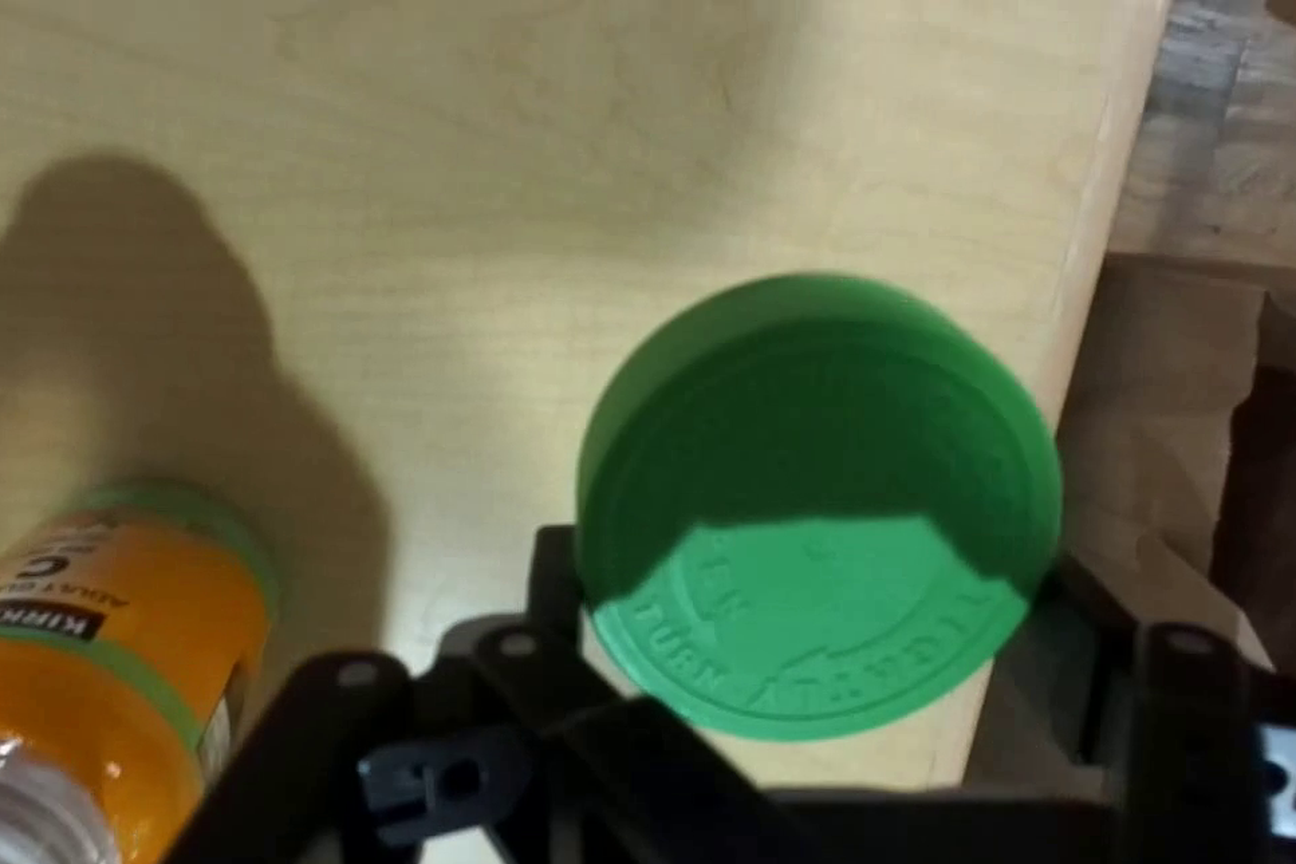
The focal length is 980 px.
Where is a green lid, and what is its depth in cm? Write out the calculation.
Position in the image: (818, 473)
Endpoints: (578, 507), (1059, 507)
Size in pixels = 1059 − 578 = 481 px
Actual size ≈ 7.0 cm
Depth = focal length × actual size ÷ size in pixels = 980 × 7.0 ÷ 481 = 14.3 cm
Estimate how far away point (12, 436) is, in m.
0.351
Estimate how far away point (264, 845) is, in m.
0.087
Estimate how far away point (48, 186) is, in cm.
33.3
